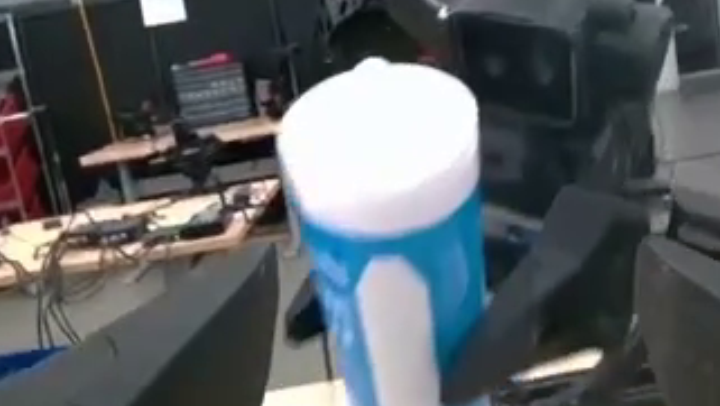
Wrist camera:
Input: What's the camera depth reading for the surface at 200,247?
Output: 1.89 m from the camera.
Input: Where along the depth axis is the surface at 66,277, counting from the camera?
Output: 1.91 m.
Input: Is the surface at 517,404 farther from the camera than the surface at 223,306, or is it the other way around?
Output: the surface at 517,404
Input: Let me know whether the surface at 131,158 is farther from the camera than 6 m.
Output: no
Input: Determine the distance from the surface at 200,247 to the surface at 517,404.
Output: Best guess: 1.33 m.
Input: Can you estimate how far the surface at 115,111 is from the surface at 229,317?
Output: Somewhere around 4.80 m.
Input: Please determine whether the surface at 115,111 is closer to the camera than the surface at 229,317.
Output: no
Input: How far is the surface at 66,277 from the surface at 223,306?
Output: It's about 1.98 m.
